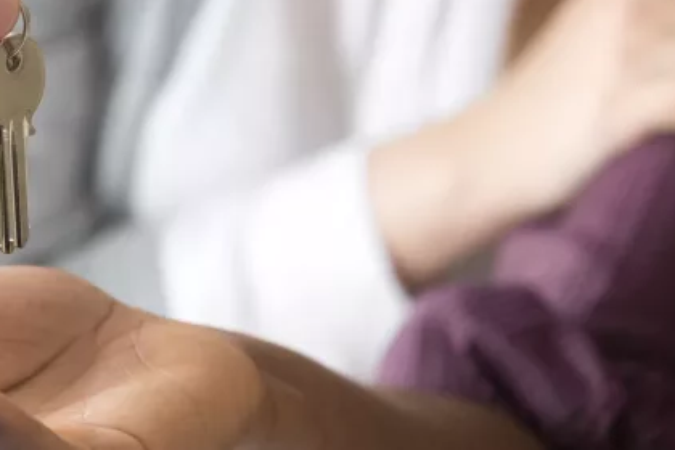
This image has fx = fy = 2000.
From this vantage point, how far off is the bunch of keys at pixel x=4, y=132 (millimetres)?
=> 523 millimetres.
